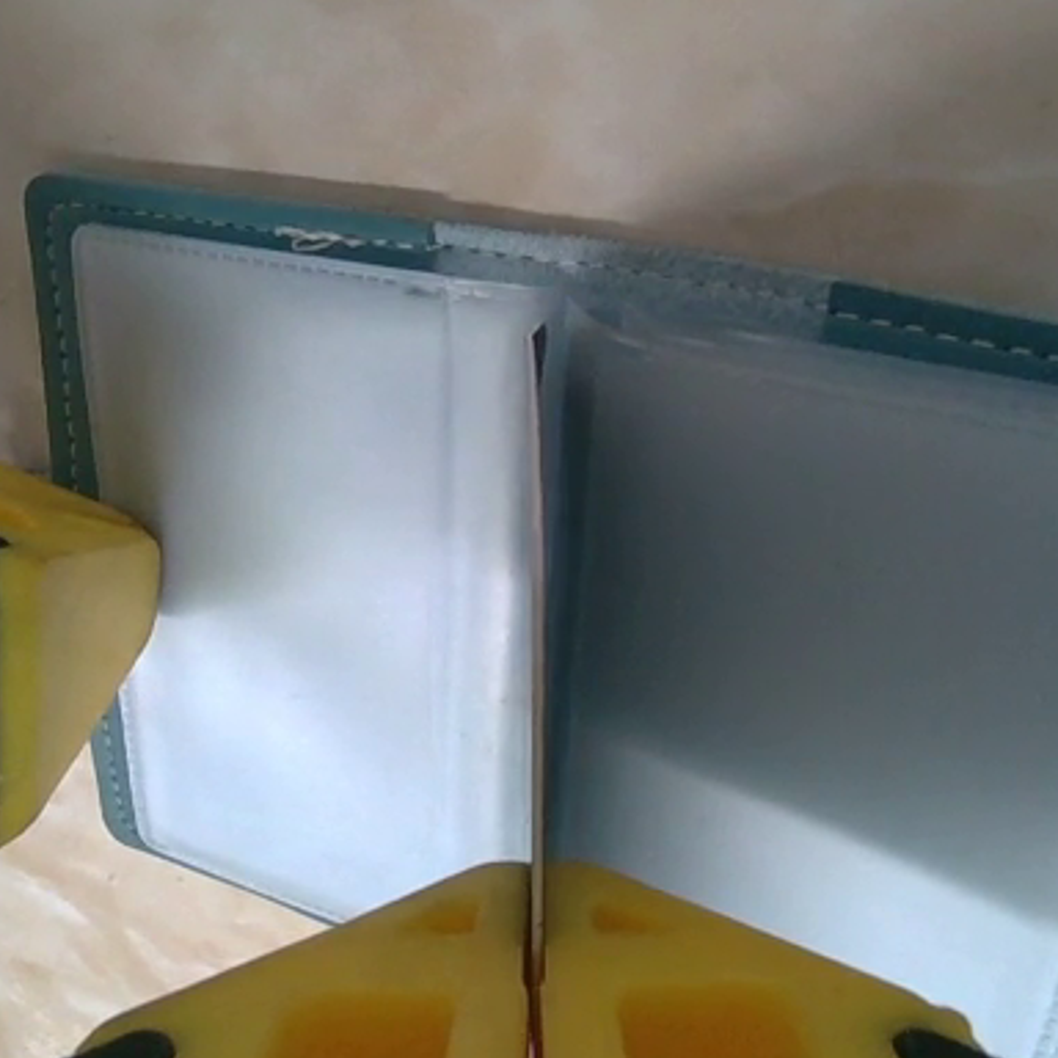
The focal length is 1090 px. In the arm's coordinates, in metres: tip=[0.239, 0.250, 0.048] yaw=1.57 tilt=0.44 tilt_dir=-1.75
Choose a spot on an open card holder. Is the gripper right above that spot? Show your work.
Open card holder: pixel (973, 662)
Where the gripper would land: (676, 698)
Error right in the image ≈ 0.031 m
Error up in the image ≈ 0.012 m
Image right, in the arm's axes = (cos(yaw), sin(yaw)) = (cos(1.57), sin(1.57)) = (0.001, 1.000)
Image up, in the arm's axes = (-sin(yaw), cos(yaw)) = (-1.000, 0.001)
Move = error right * image right + error up * image up = 0.031 * (0.001, 1.000) + 0.012 * (-1.000, 0.001) = (-0.012, 0.031) m
New position = tip + move = (0.239, 0.250) + (-0.012, 0.031) = (0.227, 0.281) m
Distance to move = sqrt((-0.012)^2 + 0.031^2) = 0.033 m
Lined up (within 0.02 m)? 0.033 >= 0.02, so no
